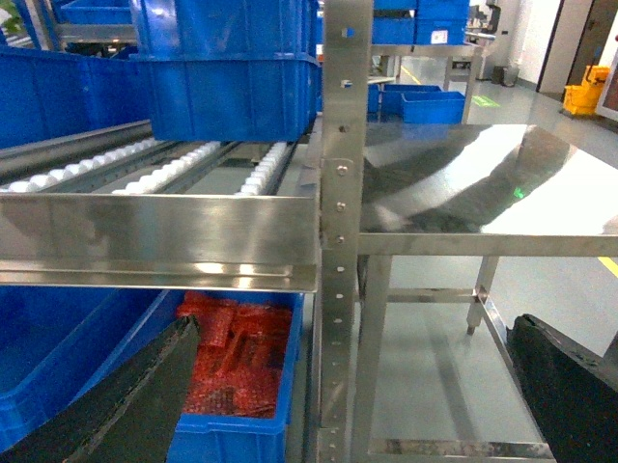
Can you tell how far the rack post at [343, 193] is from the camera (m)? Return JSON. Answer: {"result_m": 0.482}
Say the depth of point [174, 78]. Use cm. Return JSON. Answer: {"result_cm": 77.0}
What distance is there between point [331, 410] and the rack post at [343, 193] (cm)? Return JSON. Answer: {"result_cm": 45.1}
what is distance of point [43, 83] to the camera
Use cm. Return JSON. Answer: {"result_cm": 70.6}
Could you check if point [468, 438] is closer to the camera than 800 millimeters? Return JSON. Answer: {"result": false}
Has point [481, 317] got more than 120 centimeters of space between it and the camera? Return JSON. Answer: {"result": true}
